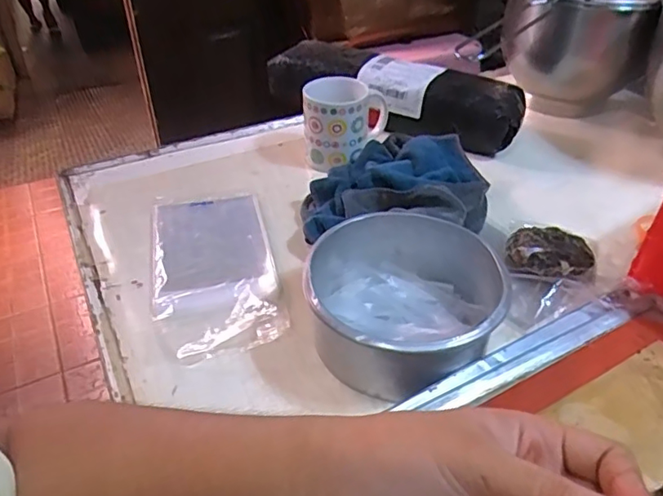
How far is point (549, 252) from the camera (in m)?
0.537
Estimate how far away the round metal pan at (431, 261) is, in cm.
45.7
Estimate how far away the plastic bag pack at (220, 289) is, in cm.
53.8
